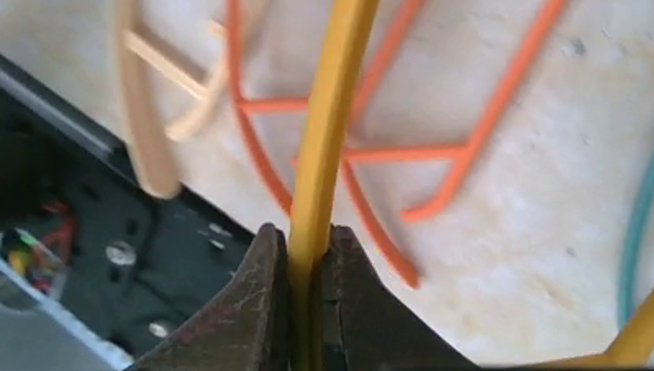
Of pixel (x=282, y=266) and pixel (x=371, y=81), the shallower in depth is pixel (x=282, y=266).
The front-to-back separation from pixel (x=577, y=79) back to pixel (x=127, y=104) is 8.9 centimeters.
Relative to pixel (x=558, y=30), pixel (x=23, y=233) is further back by 15.4 centimeters.
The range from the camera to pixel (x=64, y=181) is 42.7 centimeters.
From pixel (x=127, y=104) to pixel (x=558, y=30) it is 22.7 centimeters.
